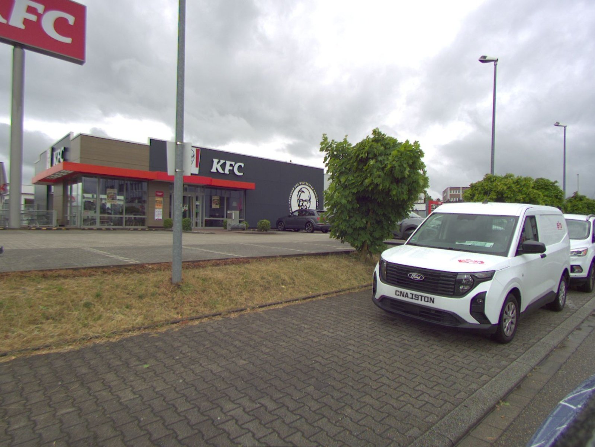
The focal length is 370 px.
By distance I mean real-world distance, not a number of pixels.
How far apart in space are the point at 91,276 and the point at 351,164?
6.09 m

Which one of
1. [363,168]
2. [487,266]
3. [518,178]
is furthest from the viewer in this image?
[518,178]

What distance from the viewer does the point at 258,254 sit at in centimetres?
854

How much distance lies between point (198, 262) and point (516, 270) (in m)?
4.83

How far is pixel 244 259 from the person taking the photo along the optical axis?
23.7 ft

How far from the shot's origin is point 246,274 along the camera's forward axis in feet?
21.7

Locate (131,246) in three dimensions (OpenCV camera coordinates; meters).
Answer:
(-4.48, 0.60, 9.70)

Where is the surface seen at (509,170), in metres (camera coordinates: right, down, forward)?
(7.63, -1.83, 13.82)

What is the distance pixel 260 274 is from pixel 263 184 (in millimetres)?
23516

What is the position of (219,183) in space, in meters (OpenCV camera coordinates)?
(-5.51, -2.69, 25.67)

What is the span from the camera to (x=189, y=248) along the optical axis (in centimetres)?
971

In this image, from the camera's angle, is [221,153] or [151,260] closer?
[151,260]

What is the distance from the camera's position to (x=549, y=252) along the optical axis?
5.73m

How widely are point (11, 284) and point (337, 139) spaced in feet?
23.9

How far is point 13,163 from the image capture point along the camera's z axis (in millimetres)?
17464

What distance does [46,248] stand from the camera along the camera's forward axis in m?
8.45

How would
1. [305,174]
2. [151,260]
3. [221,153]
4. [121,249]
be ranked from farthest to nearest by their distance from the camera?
1. [305,174]
2. [221,153]
3. [121,249]
4. [151,260]

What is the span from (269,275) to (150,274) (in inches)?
84.2

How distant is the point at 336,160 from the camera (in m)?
8.72

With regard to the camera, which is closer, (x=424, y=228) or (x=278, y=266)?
(x=424, y=228)

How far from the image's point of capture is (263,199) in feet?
98.1

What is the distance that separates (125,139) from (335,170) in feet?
58.4
